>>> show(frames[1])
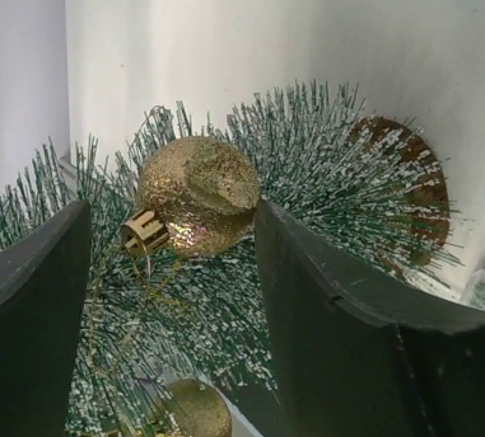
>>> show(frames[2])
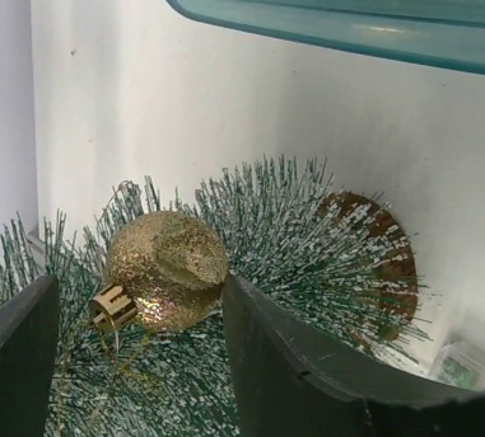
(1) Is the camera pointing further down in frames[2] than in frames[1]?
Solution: No
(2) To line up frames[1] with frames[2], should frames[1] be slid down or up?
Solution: Down
